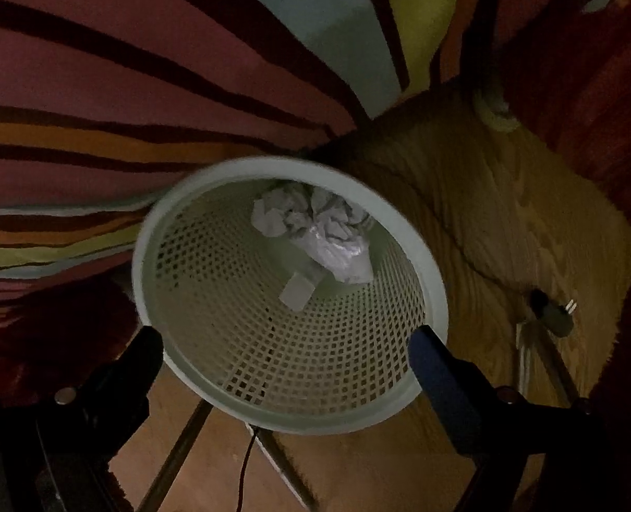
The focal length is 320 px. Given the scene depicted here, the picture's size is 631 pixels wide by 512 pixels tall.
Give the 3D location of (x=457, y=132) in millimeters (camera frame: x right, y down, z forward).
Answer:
(191, -160, 372)

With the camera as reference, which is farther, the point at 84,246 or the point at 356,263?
the point at 356,263

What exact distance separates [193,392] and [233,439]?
0.139 m

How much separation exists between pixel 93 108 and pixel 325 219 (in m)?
0.302

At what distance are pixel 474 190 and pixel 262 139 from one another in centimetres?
32.0

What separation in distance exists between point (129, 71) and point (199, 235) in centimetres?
23.0

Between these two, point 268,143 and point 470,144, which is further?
point 470,144

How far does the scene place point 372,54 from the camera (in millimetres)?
130

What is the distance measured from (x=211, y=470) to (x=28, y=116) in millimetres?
863

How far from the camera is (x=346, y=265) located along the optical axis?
0.403 metres

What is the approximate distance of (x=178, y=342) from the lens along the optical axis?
0.276 metres

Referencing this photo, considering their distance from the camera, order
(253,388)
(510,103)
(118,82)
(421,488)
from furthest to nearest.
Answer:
(421,488)
(253,388)
(510,103)
(118,82)

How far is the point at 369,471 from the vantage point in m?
0.542

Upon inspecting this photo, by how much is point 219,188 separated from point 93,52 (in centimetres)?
19.1

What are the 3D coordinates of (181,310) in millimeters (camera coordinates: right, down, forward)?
(-128, 54, 288)

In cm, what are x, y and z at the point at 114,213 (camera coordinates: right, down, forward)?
(-12.9, -2.6, 17.6)

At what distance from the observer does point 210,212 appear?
294 millimetres

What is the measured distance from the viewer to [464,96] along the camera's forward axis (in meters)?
0.354

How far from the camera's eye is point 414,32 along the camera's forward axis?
0.387 ft

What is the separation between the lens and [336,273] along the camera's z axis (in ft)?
1.348

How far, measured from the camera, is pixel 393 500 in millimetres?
551

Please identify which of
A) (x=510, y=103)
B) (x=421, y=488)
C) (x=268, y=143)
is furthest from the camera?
(x=421, y=488)

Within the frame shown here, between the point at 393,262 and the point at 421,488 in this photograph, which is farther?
the point at 421,488
